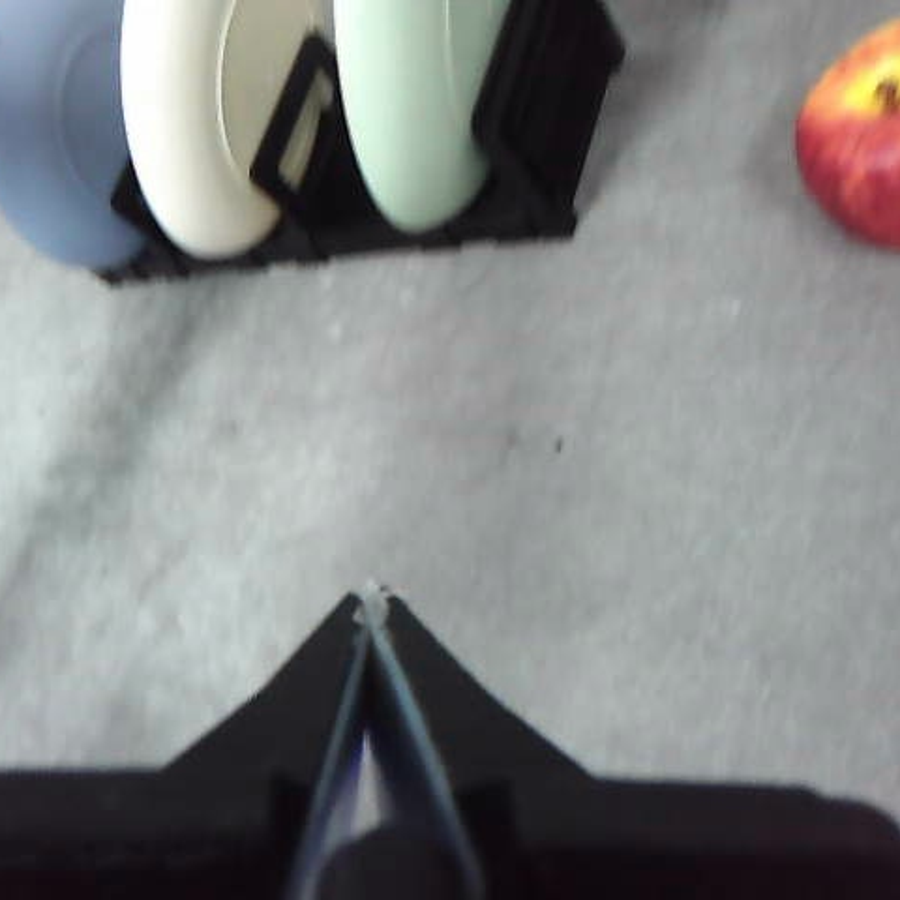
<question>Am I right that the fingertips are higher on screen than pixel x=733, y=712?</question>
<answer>Yes.</answer>
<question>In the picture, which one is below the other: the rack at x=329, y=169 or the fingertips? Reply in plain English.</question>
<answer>In the picture, the fingertips are below the rack at x=329, y=169.</answer>
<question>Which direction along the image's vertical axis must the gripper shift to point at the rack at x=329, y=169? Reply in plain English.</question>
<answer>Head up to aim at the rack at x=329, y=169.</answer>
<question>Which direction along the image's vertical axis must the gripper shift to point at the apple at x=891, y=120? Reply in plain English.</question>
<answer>Head up to aim at the apple at x=891, y=120.</answer>
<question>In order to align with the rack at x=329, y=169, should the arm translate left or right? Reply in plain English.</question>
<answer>Confirmed: left.</answer>
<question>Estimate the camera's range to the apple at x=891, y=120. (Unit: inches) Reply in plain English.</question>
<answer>Somewhere near 10.9 inches.</answer>
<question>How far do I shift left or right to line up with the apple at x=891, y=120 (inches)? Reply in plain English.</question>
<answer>6.6 inches to the right or so.</answer>
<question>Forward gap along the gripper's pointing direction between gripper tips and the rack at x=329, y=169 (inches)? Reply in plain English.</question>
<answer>About 17.4 inches, forward only.</answer>
